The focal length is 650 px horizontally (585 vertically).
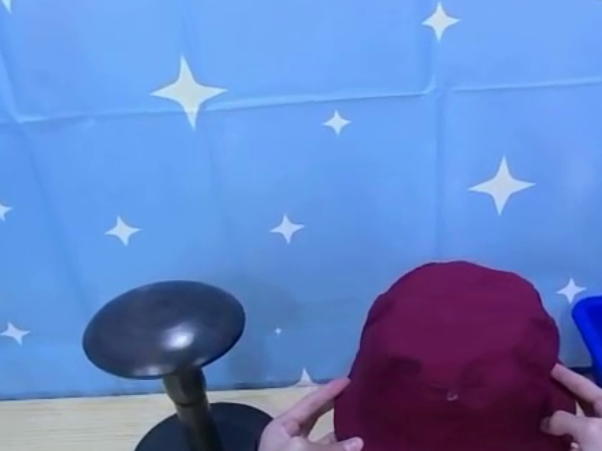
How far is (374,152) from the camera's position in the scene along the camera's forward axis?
0.61 metres

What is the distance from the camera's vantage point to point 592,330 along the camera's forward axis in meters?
0.63

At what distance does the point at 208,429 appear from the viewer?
607 mm

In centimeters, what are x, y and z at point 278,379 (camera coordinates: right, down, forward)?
(-2.6, 19.4, 72.1)

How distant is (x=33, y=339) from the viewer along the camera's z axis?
723 mm

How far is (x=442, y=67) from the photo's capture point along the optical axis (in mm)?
577

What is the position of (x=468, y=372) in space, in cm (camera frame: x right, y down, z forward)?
(11.8, 11.5, 43.7)

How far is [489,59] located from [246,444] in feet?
1.54

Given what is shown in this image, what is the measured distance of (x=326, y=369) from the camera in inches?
28.38

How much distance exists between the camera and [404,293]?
0.50 meters

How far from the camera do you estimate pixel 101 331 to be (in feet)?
1.64

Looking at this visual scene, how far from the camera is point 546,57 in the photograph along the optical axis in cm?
56.7

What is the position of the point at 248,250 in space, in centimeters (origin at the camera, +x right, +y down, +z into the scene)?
(-5.2, 2.9, 66.0)

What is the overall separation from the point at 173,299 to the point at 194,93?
19.7 centimetres
